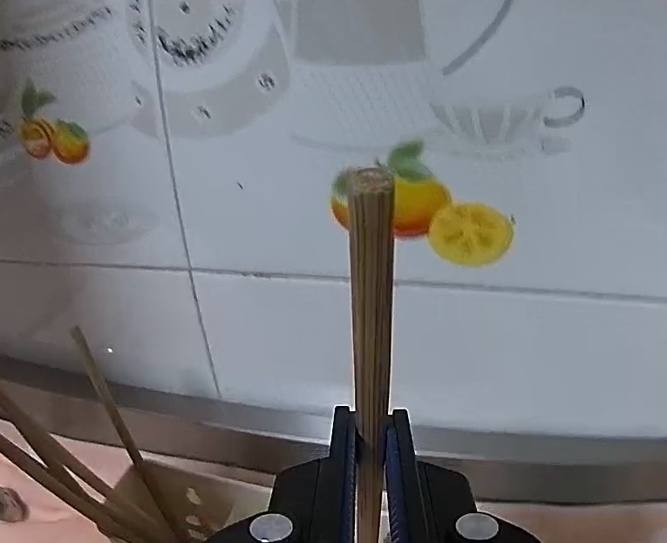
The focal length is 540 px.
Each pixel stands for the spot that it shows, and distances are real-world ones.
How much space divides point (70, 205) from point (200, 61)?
0.15m

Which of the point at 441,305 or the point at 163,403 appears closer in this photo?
the point at 441,305

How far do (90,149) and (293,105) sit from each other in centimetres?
14.4

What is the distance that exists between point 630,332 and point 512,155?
0.429ft

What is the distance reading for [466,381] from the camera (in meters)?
0.33

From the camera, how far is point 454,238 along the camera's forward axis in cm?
28.7

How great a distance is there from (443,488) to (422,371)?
24.8 cm

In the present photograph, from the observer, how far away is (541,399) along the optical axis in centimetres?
32.2

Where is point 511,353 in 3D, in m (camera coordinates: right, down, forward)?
(0.108, 0.049, 0.312)

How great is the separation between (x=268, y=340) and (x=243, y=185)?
0.352 ft

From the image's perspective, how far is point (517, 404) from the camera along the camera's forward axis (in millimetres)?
328

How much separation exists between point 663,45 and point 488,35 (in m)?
0.09

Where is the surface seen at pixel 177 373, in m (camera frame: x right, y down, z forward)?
(-0.120, 0.077, 0.393)

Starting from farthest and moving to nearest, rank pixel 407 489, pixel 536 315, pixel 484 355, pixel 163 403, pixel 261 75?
pixel 163 403
pixel 484 355
pixel 536 315
pixel 261 75
pixel 407 489

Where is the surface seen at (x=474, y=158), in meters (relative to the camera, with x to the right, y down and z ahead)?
(0.071, -0.058, 0.264)

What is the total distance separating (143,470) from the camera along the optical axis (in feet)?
0.97

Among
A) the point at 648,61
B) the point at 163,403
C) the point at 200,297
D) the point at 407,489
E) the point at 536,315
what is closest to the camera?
the point at 407,489

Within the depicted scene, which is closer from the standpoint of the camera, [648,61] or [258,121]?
[648,61]

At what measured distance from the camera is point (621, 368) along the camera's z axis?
297 millimetres

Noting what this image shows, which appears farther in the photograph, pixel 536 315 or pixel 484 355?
pixel 484 355

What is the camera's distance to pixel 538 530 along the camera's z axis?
0.33 metres

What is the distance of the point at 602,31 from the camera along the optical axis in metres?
0.21

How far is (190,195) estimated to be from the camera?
0.32 meters
